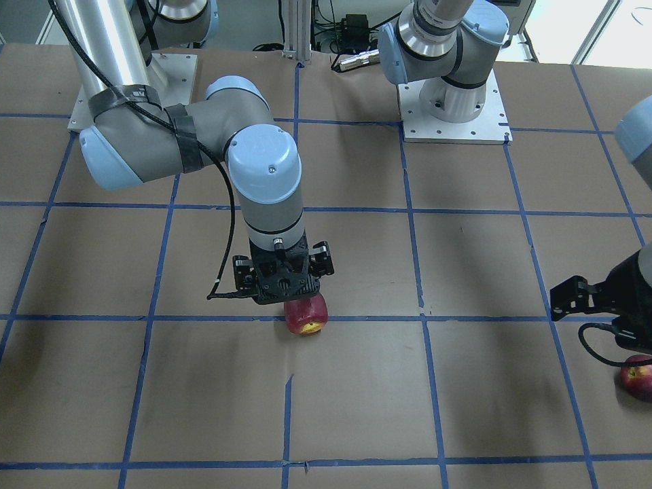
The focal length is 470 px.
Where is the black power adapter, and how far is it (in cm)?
(354, 28), 223.5 cm
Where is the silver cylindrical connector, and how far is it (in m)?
(370, 58), 1.167 m
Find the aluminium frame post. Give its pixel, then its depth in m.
(297, 13), 1.085 m
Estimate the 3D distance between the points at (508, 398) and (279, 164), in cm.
58.1
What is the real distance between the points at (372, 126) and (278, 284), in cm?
61.5
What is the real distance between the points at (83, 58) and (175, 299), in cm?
45.2
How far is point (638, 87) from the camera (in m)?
1.208
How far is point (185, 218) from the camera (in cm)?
94.8
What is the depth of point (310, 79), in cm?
116.1
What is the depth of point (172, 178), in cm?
99.5
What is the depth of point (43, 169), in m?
0.991
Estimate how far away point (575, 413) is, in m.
0.794
